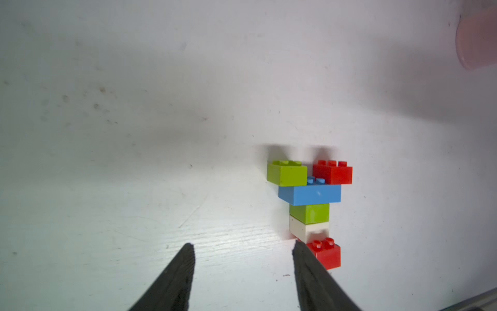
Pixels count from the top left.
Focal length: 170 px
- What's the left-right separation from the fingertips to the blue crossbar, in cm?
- 6.5 centimetres to the right.
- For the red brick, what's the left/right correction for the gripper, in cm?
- 8.5 centimetres to the right.
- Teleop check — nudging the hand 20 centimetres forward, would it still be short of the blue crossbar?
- No.
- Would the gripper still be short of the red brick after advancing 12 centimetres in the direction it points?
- No.
